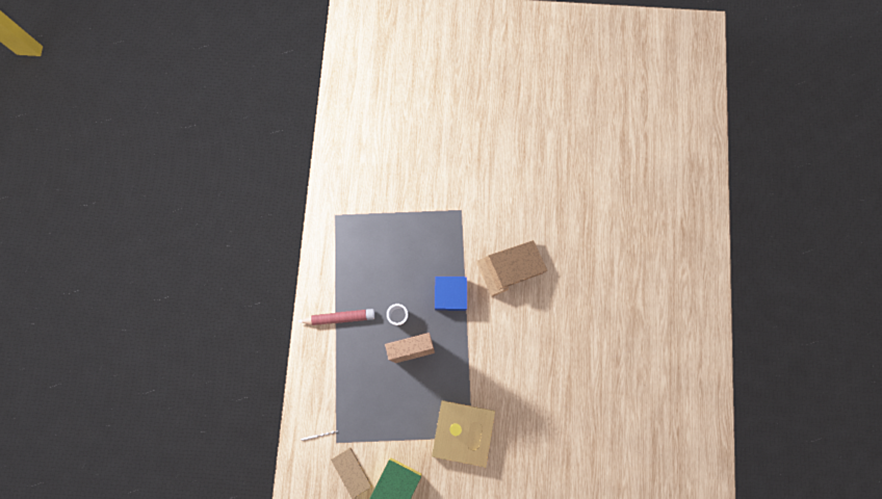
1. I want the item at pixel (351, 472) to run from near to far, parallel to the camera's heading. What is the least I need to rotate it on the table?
29°
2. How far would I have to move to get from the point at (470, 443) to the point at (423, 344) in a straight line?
21.8 centimeters
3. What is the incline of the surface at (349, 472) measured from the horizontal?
0°
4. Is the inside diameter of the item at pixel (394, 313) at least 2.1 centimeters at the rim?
Yes
